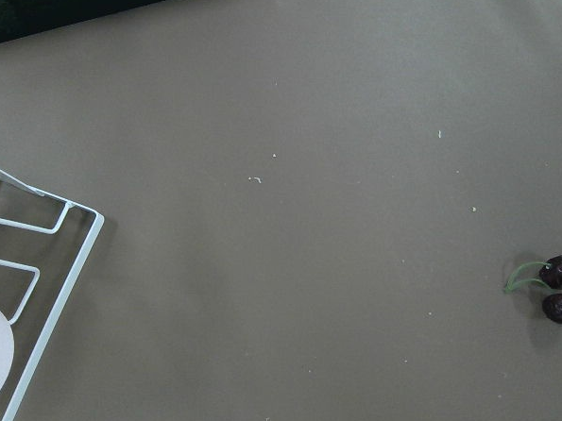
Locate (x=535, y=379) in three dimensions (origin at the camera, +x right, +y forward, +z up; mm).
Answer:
(197, 339, -132)

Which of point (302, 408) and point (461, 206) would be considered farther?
point (461, 206)

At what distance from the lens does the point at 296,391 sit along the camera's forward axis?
32.9cm

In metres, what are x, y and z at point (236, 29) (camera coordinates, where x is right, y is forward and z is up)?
(-0.041, 0.405, 0.166)

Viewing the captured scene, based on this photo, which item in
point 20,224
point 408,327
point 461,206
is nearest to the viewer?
point 20,224

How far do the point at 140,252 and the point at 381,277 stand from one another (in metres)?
0.194

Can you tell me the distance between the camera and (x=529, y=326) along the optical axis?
0.349 m

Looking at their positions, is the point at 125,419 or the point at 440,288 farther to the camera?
the point at 440,288

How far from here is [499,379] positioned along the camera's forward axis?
338 mm

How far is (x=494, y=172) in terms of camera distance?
1.249 ft

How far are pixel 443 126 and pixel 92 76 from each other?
0.312 metres

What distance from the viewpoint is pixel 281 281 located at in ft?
1.145

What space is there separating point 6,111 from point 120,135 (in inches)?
3.97

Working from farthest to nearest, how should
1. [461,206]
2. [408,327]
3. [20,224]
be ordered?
[461,206] → [408,327] → [20,224]

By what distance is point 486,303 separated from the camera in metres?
0.352

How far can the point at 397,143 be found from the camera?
38.4 centimetres

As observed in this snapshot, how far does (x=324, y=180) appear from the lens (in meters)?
0.372

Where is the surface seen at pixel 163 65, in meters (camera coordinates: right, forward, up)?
(-0.104, 0.393, 0.129)

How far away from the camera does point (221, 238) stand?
1.167 ft

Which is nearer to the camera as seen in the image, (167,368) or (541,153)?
(167,368)

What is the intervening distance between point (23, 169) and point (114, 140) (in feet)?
0.255

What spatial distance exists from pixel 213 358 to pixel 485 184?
26.7 centimetres

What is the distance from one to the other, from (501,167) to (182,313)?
0.295 m
